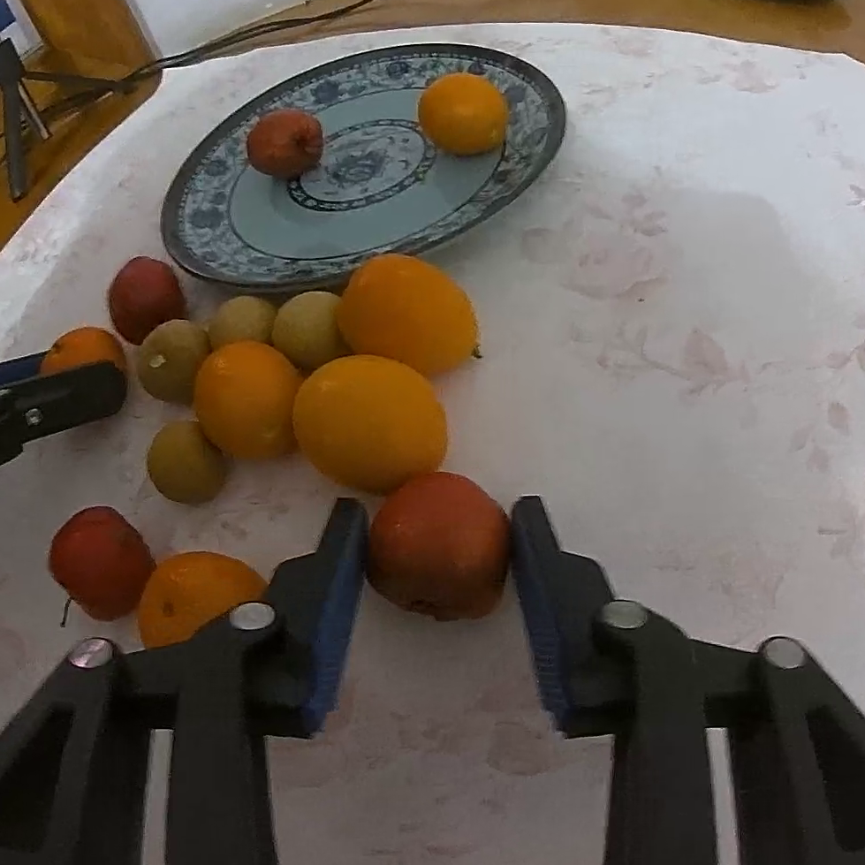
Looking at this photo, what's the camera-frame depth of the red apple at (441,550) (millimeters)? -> I'd estimate 104 mm.
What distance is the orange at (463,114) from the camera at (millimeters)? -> Roughly 186 mm.
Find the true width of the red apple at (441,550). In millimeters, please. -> 29 mm wide.
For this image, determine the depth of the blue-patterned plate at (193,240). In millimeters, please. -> Roughly 202 mm.
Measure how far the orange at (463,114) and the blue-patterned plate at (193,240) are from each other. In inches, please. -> approx 4.6 in
